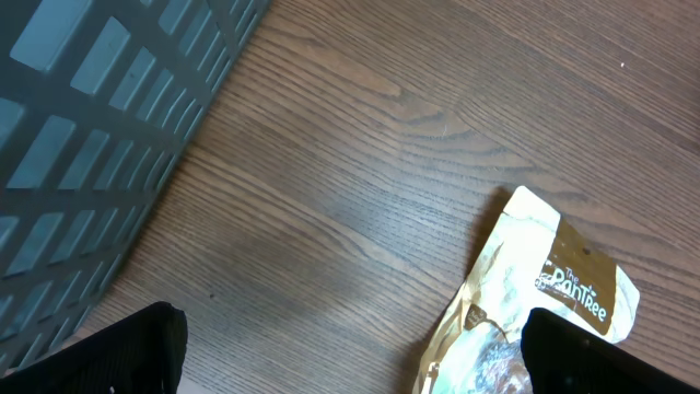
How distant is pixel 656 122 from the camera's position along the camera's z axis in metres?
0.31

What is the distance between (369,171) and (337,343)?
0.460 ft

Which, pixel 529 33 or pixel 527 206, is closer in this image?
pixel 527 206

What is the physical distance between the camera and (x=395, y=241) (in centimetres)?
29.0

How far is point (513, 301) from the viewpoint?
27.0cm

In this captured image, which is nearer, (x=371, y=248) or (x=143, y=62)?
(x=143, y=62)

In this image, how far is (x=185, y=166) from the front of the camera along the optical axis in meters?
0.28

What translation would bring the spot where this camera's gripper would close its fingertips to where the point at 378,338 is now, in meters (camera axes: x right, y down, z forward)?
(0.023, 0.080, 0.192)

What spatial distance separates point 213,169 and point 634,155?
14.19 inches

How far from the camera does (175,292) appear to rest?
273mm

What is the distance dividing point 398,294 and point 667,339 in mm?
245

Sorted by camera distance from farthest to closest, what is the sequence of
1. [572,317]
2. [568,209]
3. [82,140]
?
[568,209], [572,317], [82,140]

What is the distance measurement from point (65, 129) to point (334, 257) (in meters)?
0.20

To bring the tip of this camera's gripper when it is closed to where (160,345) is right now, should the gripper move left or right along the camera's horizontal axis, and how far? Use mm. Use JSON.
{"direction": "left", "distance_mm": 46}

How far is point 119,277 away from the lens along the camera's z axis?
0.27m

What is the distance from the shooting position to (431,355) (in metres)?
0.27

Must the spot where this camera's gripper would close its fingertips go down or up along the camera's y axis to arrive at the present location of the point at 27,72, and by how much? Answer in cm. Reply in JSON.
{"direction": "up", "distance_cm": 7.0}

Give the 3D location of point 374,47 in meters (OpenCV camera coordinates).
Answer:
(0.019, -0.124, 0.292)

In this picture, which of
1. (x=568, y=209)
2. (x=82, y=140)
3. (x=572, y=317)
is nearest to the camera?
(x=82, y=140)

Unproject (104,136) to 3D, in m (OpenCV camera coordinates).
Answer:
(-0.108, -0.027, 0.154)

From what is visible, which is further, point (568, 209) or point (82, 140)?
point (568, 209)

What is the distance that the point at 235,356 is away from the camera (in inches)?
10.89

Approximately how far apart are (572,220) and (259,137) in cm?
27.3

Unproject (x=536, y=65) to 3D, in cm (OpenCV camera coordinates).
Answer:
(16.0, -11.5, 30.4)

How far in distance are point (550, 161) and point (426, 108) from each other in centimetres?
11.8

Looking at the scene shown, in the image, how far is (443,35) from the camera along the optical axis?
0.30m

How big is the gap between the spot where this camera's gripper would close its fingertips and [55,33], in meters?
0.12
